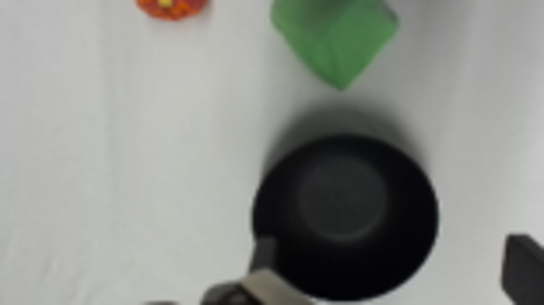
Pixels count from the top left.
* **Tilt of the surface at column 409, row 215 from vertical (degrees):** 36°
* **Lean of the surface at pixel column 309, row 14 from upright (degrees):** 58°
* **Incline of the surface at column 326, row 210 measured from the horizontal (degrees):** 3°
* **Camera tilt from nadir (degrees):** 17°
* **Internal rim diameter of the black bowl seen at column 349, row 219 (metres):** 0.162 m
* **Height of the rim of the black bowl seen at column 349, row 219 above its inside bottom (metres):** 0.053 m
